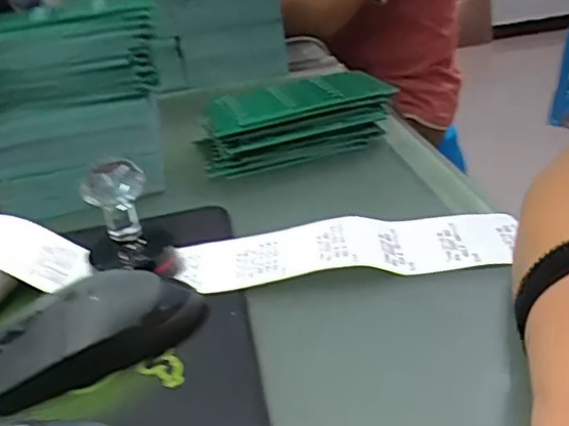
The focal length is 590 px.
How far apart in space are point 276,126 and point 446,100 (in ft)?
2.168

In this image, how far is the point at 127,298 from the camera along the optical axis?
0.975ft

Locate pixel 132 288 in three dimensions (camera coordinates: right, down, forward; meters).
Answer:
(-0.078, 0.039, 0.303)

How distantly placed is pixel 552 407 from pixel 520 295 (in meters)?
0.079

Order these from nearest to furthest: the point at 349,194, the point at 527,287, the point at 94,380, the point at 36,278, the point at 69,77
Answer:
the point at 527,287 < the point at 94,380 < the point at 36,278 < the point at 69,77 < the point at 349,194

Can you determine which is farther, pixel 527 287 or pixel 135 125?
pixel 135 125

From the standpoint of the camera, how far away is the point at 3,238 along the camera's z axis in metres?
0.362

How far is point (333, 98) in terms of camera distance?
0.495 m

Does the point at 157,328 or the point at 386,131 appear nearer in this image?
the point at 157,328

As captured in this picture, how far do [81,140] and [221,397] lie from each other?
0.852 ft

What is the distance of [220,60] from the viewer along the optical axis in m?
0.717

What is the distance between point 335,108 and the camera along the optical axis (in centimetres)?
48.9

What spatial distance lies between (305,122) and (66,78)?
7.36 inches

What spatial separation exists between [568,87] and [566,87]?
0.012m

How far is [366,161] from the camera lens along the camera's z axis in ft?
1.578

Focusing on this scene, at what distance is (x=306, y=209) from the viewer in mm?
484

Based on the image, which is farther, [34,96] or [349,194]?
[349,194]

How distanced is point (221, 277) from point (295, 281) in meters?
0.046

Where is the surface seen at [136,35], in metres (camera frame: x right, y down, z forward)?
(-0.105, -0.127, 0.419)

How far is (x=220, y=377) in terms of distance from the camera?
0.921 ft

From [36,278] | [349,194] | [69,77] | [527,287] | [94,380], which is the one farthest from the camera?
[349,194]

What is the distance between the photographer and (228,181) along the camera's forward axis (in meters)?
0.483

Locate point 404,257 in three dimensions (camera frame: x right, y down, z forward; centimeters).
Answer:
(7.1, 2.6, 34.9)
